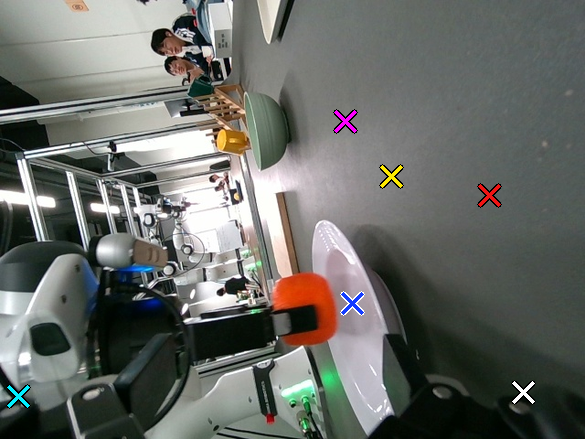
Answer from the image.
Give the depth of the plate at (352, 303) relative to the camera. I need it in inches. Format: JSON {"answer_in": 15.3}
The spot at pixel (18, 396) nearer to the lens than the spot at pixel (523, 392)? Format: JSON {"answer": false}
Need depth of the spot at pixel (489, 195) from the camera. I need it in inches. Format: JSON {"answer_in": 6.6}
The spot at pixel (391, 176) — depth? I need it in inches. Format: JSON {"answer_in": 10.4}
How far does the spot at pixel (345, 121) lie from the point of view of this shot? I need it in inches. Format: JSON {"answer_in": 12.9}
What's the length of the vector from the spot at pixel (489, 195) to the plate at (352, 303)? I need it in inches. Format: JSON {"answer_in": 9.7}
